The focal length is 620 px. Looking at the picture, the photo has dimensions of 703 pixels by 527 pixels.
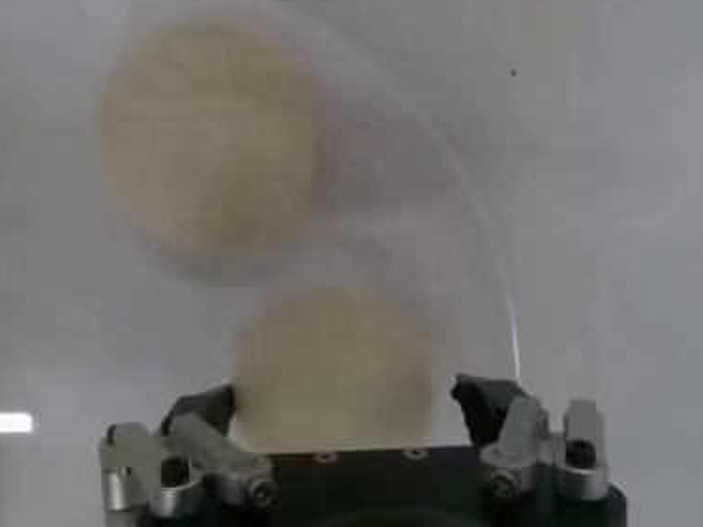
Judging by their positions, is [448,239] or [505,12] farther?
[505,12]

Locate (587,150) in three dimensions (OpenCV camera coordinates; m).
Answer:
(0.125, -0.060, 0.334)

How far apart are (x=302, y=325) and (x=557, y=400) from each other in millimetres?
144

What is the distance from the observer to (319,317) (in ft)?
0.850

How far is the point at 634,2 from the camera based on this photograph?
354 mm

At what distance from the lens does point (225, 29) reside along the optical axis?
0.767 ft

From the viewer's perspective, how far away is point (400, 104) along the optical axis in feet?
0.911

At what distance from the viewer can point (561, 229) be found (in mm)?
324

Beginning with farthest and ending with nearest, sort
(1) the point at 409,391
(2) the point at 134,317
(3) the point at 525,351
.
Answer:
(3) the point at 525,351, (1) the point at 409,391, (2) the point at 134,317

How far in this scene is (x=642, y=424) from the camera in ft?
1.111

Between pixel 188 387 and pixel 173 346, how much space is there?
17 mm

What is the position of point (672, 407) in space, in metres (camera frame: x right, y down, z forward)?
(0.175, 0.079, 0.348)

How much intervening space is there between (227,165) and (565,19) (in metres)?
0.209

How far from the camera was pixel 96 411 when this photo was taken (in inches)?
8.95

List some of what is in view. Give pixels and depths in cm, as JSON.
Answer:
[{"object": "baozi", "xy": [330, 362], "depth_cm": 25.8}]

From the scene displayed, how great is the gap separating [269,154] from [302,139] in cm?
1.5

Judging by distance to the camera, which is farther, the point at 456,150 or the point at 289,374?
the point at 456,150

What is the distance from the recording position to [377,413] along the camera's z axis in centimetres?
26.3
